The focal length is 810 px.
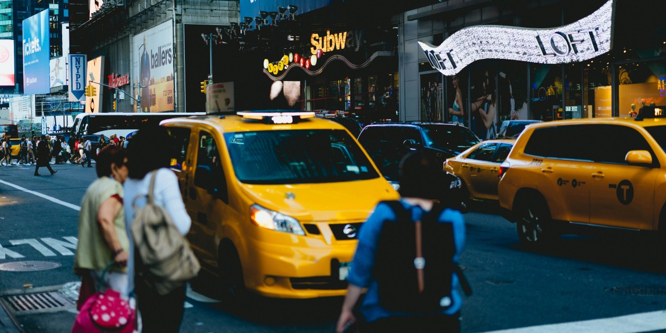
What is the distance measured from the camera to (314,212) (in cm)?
695

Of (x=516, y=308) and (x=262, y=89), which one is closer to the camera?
(x=516, y=308)

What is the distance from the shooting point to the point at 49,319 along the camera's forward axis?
23.8 ft

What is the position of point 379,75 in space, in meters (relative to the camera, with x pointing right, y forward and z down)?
(2.15, 36.97, -4.18)

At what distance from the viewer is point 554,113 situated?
26.3 m

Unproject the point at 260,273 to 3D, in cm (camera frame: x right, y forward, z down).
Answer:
(-62, 688, 92)

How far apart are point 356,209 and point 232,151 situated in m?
1.53

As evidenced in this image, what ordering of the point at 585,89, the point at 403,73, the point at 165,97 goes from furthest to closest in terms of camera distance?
the point at 165,97
the point at 403,73
the point at 585,89

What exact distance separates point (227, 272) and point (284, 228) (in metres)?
0.89

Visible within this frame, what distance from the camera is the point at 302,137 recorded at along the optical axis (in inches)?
325

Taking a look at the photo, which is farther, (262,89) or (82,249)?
(262,89)

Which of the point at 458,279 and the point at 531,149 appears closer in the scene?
the point at 458,279

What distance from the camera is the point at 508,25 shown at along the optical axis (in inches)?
1088

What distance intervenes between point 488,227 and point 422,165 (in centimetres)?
1020

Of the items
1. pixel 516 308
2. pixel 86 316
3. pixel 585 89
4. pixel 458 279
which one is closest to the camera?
pixel 458 279

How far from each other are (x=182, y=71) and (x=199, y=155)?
68715mm

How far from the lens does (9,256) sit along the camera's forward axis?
1094cm

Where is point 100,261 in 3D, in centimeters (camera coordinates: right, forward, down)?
(-144, 500, 59)

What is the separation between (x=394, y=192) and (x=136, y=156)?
10.6 feet

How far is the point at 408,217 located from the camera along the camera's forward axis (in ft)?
11.3

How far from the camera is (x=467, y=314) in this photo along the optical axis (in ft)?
23.7

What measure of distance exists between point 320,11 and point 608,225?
109 feet

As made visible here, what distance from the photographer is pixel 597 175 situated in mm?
9961
